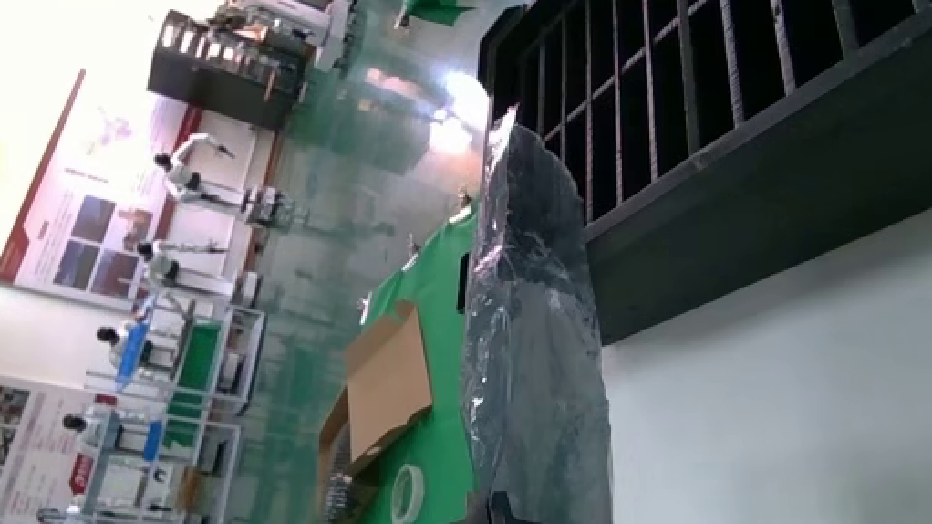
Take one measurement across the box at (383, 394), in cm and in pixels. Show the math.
Physical size: about 33.6 cm
Endpoints: (352, 492), (413, 304)
Apparent size = sqrt((413 - 352)^2 + (492 - 304)^2) = 198 px
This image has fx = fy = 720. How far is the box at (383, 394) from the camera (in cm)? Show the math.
Depth = focal length * physical size / apparent size = 720 * 33.6 / 198 = 122.2 cm
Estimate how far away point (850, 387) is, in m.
0.47
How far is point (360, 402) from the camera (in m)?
1.26
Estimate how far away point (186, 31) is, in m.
7.83
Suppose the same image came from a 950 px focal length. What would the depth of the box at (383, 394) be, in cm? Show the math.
Depth = focal length * physical size / apparent size = 950 * 33.6 / 198 = 161.2 cm
